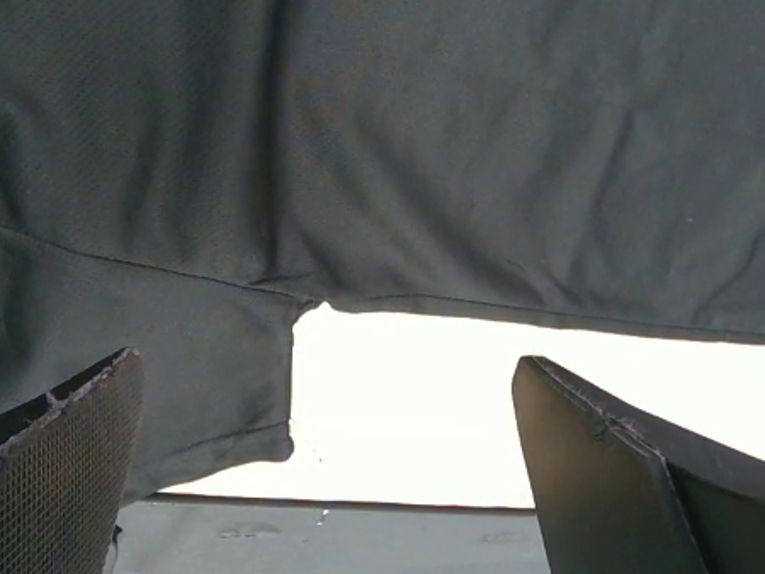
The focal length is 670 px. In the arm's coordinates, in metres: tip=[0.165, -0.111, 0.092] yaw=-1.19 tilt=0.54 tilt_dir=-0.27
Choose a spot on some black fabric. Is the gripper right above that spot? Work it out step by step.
Black fabric: at (201, 102)
Where the gripper would land: (249, 235)
Gap right in the image ≈ -0.012 m
Gap up in the image ≈ 0.045 m
Image right, in the arm's axes = (cos(yaw), sin(yaw)) = (cos(-1.19), sin(-1.19)) = (0.372, -0.928)
Image up, in the arm's axes = (-sin(yaw), cos(yaw)) = (0.928, 0.372)
Move = gap right × image right + gap up × image up = -0.012 × (0.372, -0.928) + 0.045 × (0.928, 0.372) = (0.037, 0.028) m
Target = tip + move = (0.165, -0.111) + (0.037, 0.028) = (0.202, -0.083) m
Distance to move = √(0.037² + 0.028²) = 0.046 m
Lined up (within 0.02 m)? 0.046 ≥ 0.02, so no
